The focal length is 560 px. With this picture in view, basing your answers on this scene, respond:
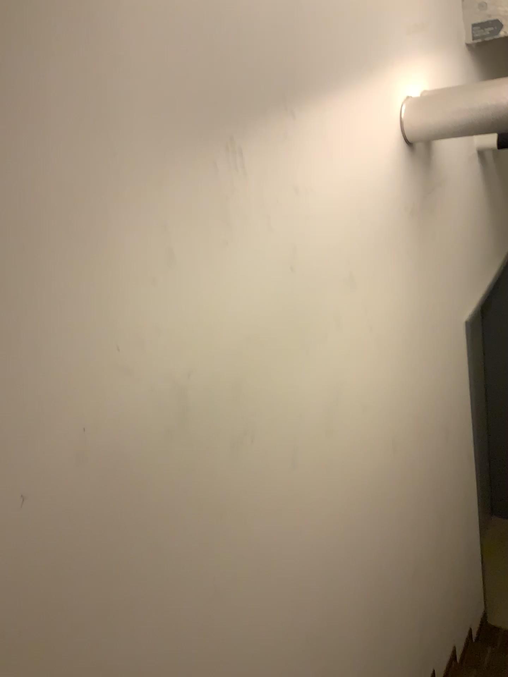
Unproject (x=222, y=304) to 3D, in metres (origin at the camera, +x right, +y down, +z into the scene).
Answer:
(-0.06, -0.05, 1.14)

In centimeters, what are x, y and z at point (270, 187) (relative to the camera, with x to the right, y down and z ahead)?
(4, -32, 125)

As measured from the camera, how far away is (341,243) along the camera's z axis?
1557mm

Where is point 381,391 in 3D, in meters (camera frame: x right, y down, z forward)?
(0.42, 0.20, 1.85)

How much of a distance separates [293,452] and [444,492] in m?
1.45

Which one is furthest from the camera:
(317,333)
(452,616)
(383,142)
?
(452,616)

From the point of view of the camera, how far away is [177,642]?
1.09m

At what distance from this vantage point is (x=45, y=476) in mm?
820

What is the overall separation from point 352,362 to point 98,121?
1040mm

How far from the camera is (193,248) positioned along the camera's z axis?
1056 millimetres

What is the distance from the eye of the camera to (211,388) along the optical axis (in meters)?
1.13

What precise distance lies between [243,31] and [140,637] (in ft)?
3.85

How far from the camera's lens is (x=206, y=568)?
1151mm

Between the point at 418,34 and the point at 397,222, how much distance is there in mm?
662

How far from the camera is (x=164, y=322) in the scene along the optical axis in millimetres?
1007

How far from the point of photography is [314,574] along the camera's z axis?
1.54m

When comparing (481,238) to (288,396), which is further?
(481,238)

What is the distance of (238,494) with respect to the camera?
4.04 ft

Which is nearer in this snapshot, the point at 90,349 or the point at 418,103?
the point at 90,349

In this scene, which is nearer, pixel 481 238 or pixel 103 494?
pixel 103 494

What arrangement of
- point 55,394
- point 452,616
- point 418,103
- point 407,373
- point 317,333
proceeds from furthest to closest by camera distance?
1. point 452,616
2. point 407,373
3. point 418,103
4. point 317,333
5. point 55,394

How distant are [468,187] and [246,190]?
5.75ft

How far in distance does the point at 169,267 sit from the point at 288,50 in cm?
63
